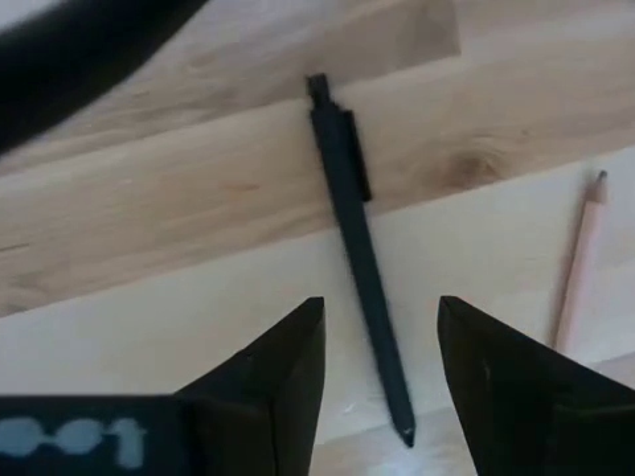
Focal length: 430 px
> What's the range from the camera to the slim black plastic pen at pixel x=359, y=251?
14.8 cm
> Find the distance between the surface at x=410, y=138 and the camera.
14.0 cm
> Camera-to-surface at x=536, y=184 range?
14.8 cm
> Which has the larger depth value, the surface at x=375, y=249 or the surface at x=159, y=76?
The surface at x=375, y=249
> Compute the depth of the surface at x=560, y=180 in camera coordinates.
14.7 cm
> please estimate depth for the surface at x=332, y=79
13.4 cm
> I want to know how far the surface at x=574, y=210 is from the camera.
15.1 cm
